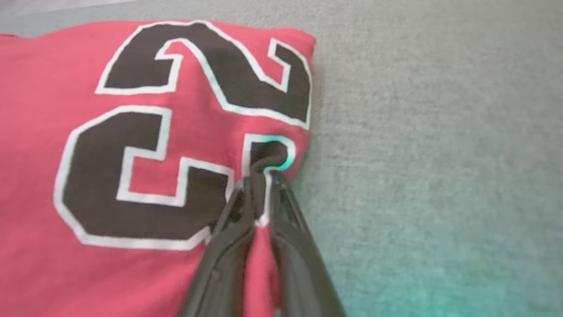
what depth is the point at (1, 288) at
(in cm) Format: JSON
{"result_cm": 7}
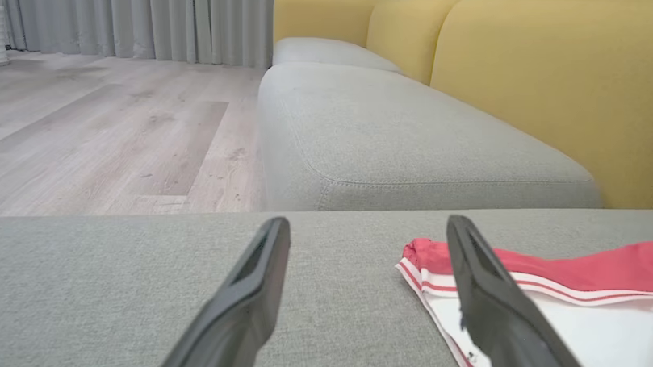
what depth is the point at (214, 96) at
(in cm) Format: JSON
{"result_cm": 237}
